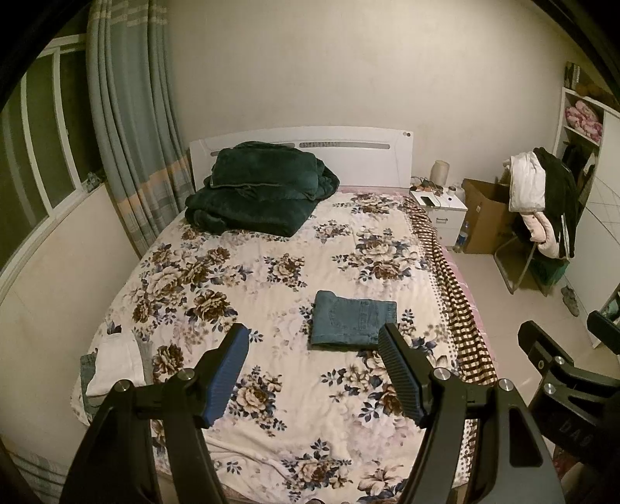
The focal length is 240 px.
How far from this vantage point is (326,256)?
1.12 metres

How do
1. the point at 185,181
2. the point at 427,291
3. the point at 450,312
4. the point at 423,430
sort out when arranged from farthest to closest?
the point at 185,181 > the point at 427,291 > the point at 450,312 > the point at 423,430

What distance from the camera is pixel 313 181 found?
1486 millimetres

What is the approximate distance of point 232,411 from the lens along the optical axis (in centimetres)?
58.7

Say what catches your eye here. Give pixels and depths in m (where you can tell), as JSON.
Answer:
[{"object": "white headboard", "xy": [360, 154], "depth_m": 1.641}, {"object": "white cloth", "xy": [116, 365]}, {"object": "nightstand", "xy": [440, 209], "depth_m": 1.588}, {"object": "dark green blanket", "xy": [259, 186], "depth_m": 1.314}, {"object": "floral bedspread", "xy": [240, 279], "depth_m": 1.014}]

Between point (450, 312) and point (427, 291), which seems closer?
point (450, 312)

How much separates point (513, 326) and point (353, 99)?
206.8 cm

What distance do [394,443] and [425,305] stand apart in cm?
54.3

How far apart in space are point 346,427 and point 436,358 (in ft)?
1.26

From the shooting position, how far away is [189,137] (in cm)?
157.3

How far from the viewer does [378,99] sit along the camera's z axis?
1.40 metres

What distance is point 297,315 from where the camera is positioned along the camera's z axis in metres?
0.88

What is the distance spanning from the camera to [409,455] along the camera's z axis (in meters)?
0.48

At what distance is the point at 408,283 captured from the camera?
96.3 cm

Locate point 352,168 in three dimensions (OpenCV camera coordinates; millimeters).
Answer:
(297, -716, 1695)

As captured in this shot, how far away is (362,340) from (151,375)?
0.76 meters

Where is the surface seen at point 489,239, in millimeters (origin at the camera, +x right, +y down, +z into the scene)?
(1586, -207, 1693)
